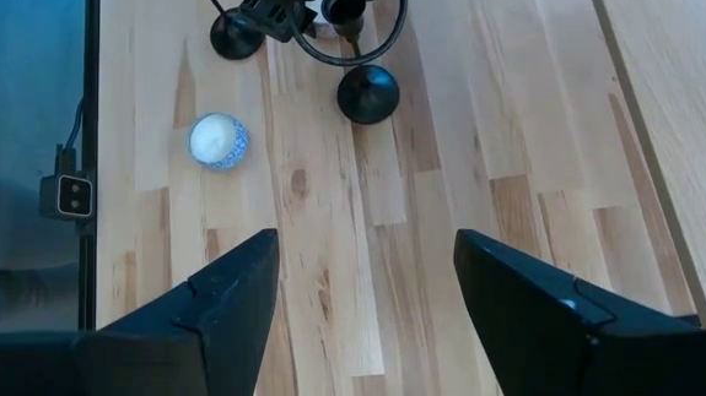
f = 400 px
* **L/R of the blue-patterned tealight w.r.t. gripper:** Left
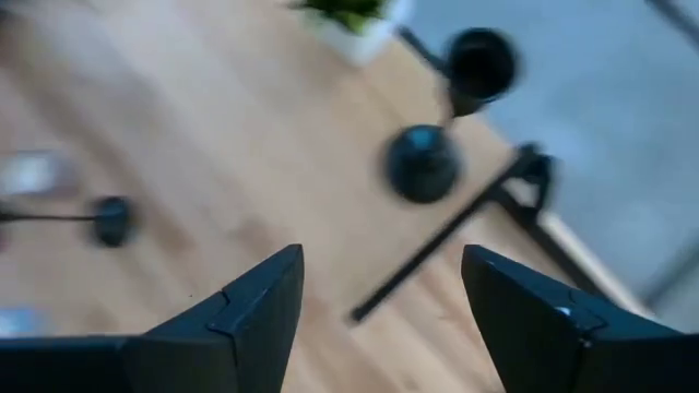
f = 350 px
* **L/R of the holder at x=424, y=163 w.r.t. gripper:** Right
